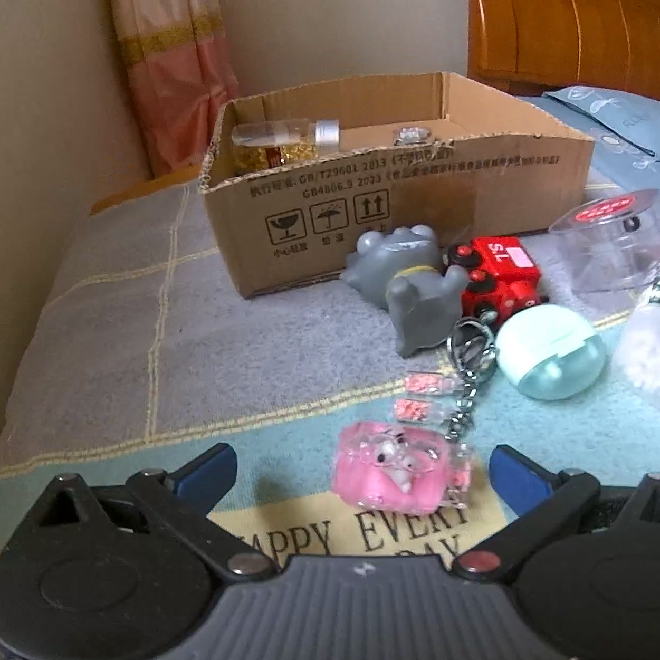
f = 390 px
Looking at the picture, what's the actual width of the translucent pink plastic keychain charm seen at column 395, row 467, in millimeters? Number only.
31
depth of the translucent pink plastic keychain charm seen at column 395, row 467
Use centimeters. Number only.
13.2
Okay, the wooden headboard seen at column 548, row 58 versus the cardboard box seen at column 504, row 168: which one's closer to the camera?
cardboard box
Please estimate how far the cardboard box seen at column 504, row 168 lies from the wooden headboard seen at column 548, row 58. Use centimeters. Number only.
109.6
